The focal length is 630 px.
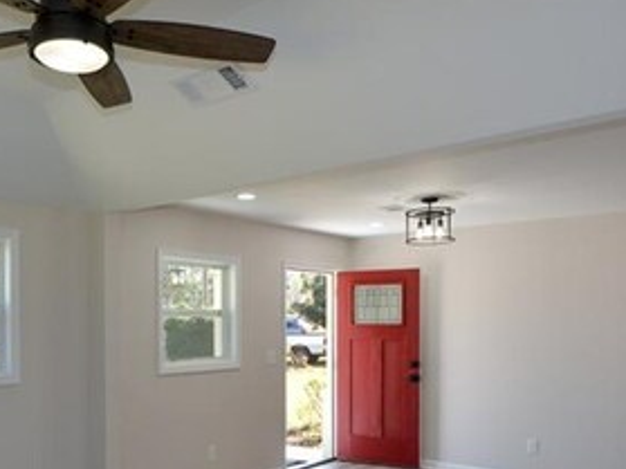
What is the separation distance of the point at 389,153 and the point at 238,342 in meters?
3.12

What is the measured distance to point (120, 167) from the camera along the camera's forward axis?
3.83m

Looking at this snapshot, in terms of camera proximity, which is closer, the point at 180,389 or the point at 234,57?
the point at 234,57

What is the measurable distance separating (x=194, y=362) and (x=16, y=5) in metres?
3.92

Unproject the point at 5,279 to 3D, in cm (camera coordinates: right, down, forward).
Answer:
(-205, 30, 399)

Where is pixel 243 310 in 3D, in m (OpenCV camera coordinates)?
(-0.66, 0.72, 5.73)

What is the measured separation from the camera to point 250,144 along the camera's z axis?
332 centimetres

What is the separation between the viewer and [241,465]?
5515 mm

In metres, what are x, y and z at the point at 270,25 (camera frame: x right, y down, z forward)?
(-0.19, -0.81, 2.64)

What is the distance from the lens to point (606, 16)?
7.68 feet

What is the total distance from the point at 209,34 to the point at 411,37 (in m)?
0.89

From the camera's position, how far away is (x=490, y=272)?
20.8ft

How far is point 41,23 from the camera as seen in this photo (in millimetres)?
1820

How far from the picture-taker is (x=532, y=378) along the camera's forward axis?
597cm

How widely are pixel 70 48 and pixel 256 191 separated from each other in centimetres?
282

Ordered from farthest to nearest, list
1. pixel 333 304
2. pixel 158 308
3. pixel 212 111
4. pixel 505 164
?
pixel 333 304
pixel 158 308
pixel 505 164
pixel 212 111

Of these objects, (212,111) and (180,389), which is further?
(180,389)

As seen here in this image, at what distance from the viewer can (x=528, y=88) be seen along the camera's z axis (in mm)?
2578

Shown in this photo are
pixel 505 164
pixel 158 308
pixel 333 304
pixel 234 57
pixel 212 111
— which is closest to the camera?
pixel 234 57

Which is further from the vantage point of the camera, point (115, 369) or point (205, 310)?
point (205, 310)

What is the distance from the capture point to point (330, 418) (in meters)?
6.88

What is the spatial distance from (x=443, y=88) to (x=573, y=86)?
466 millimetres

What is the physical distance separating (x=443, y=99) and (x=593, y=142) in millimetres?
1316
